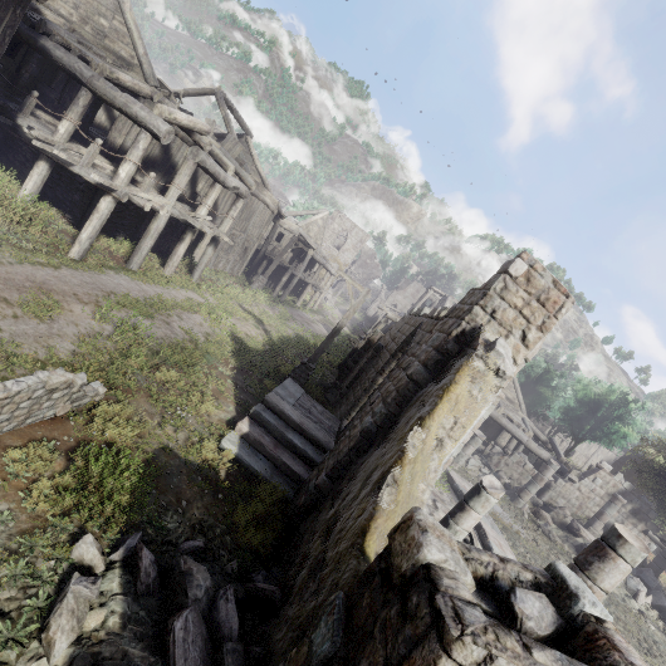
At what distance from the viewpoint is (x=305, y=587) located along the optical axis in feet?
17.8

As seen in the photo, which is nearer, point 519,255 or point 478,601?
point 478,601

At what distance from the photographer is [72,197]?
47.2 ft

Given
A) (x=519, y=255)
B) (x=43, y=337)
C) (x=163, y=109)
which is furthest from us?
(x=163, y=109)

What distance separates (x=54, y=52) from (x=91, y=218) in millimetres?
5199

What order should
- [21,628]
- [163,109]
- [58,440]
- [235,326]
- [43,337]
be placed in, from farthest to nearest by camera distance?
[235,326] → [163,109] → [43,337] → [58,440] → [21,628]

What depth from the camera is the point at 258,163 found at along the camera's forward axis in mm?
27894

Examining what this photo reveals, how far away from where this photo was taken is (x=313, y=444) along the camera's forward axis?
1105cm

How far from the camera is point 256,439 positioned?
9.59 metres

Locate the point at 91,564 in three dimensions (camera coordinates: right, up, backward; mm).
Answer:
(-3050, -2922, -4953)

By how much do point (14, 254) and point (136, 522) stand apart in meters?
7.55

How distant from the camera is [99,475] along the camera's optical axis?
586cm

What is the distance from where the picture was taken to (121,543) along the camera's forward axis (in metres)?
5.40

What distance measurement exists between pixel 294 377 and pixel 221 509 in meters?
7.96

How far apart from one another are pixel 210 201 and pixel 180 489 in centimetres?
1257

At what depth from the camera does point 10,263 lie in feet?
30.1

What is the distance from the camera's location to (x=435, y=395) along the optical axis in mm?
6473

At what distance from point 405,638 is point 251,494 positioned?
6.49 meters

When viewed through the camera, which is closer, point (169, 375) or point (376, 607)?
point (376, 607)

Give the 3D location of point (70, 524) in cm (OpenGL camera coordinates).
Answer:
(-350, -256, -525)

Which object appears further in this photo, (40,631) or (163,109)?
(163,109)

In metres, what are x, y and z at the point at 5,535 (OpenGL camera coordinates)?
(-3.94, -2.44, -4.71)

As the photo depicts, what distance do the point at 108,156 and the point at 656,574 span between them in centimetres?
2966
